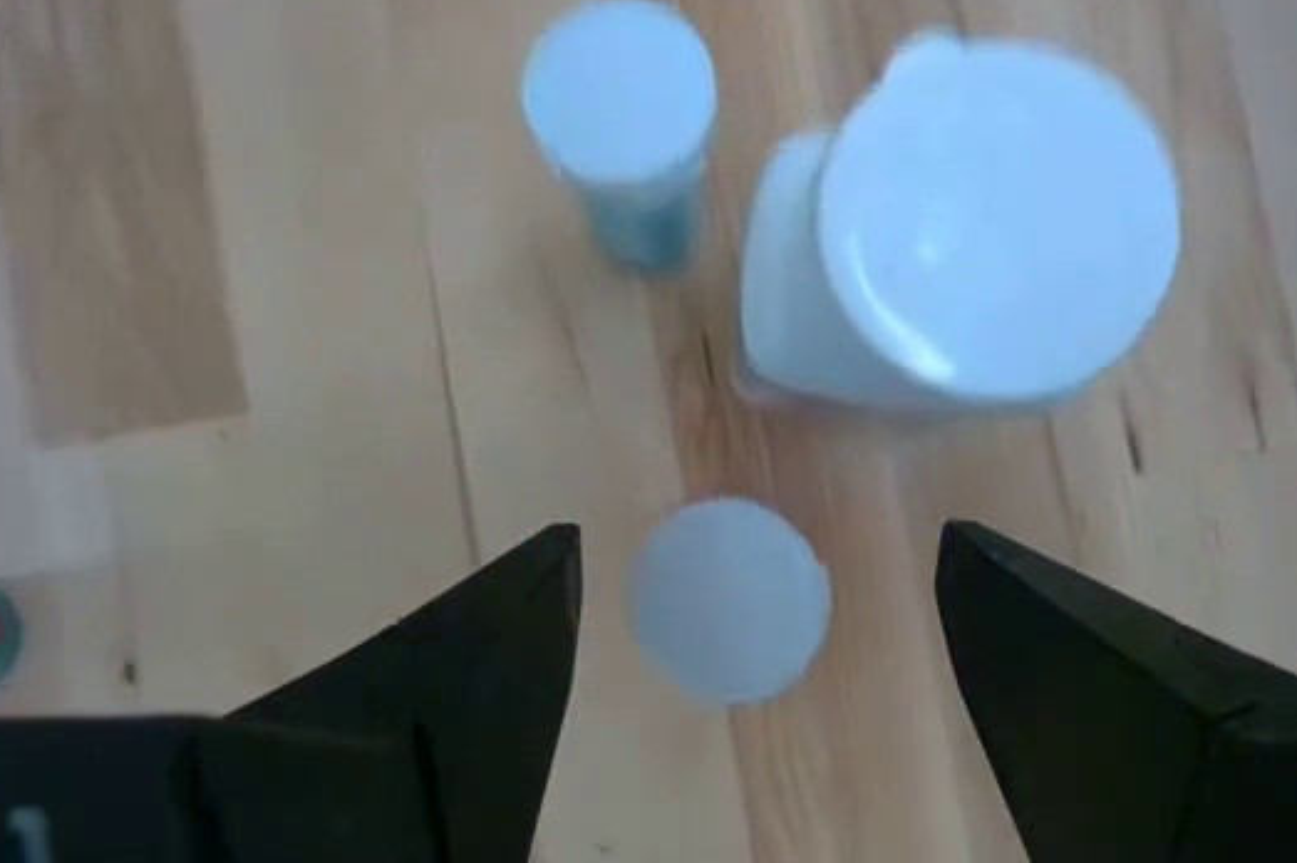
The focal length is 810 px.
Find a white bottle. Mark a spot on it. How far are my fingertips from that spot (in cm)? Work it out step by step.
Where the fingertips would meet: at (772, 558), depth: about 10.9 cm
White bottle: at (963, 241), depth: about 8.5 cm
Ahead = object depth - fingertip depth = 8.5 - 10.9 = -2.4 cm
Right of the fingertips: about 1.8 cm
Down from the fingertips: about -3.7 cm
Total distance = sqrt(ahead^2 + right^2 + down^2) = sqrt((-2.4)^2 + 1.8^2 + (-3.7)^2) = 4.8 cm
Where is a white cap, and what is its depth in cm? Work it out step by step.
Position in the image: (732, 601)
Opposite edges: (658, 529), (802, 673)
Span in the image = sqrt((802 - 658)^2 + (673 - 529)^2) = 204 px
Real span: about 2.6 cm
Depth = focal length * real span / span in the image = 810 * 2.6 / 204 = 10.3 cm
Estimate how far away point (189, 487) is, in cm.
16.8
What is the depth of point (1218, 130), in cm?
16.9
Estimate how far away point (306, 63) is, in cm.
17.1
